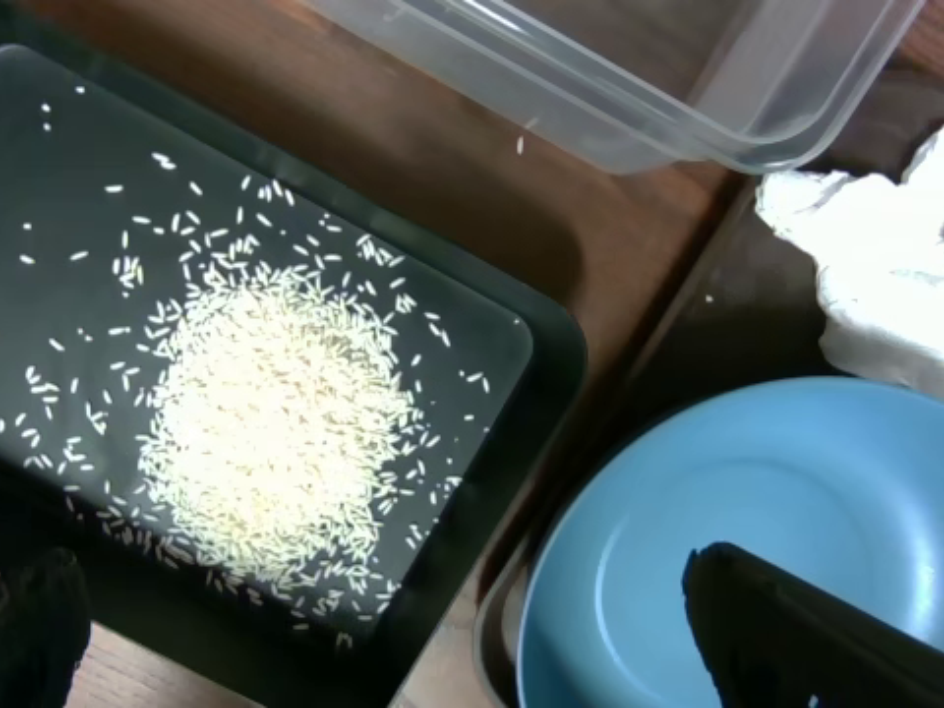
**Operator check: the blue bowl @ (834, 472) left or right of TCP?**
right

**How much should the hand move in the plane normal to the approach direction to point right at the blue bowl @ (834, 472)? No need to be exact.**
right: 18 centimeters; down: 8 centimeters

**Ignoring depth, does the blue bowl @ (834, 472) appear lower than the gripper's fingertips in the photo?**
no

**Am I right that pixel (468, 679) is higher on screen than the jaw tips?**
no

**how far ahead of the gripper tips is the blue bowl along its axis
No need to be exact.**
14 centimeters

